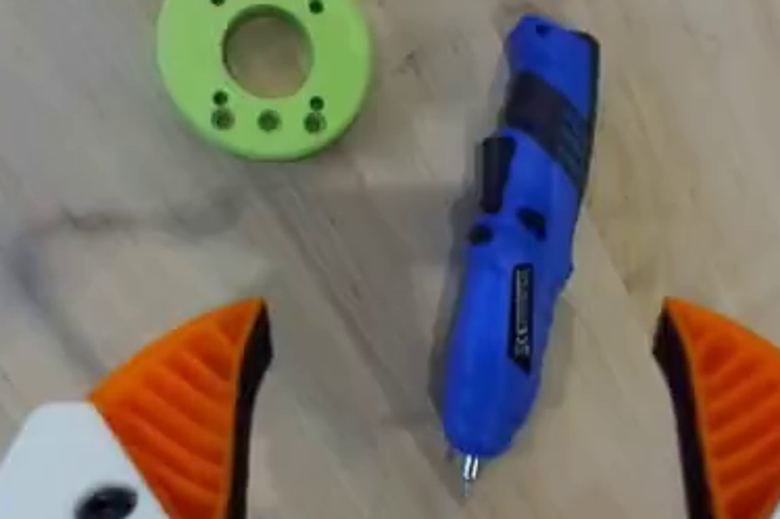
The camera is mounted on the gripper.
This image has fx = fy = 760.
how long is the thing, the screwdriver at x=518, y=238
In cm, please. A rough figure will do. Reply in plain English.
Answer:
Maybe 23 cm.
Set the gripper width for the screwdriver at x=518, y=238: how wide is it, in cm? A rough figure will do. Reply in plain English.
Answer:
That'd be about 5 cm.
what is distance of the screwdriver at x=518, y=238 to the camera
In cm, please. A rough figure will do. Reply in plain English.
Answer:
The camera is 34 cm from the screwdriver at x=518, y=238.
